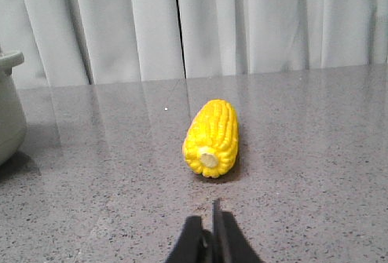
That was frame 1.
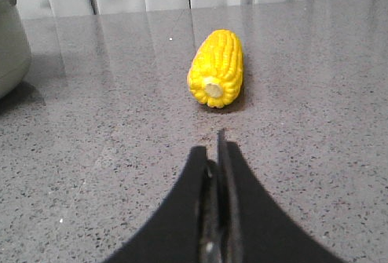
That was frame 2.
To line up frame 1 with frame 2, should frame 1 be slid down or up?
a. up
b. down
a.
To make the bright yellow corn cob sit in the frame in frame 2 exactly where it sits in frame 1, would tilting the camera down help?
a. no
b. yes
a.
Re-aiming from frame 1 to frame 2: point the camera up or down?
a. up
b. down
b.
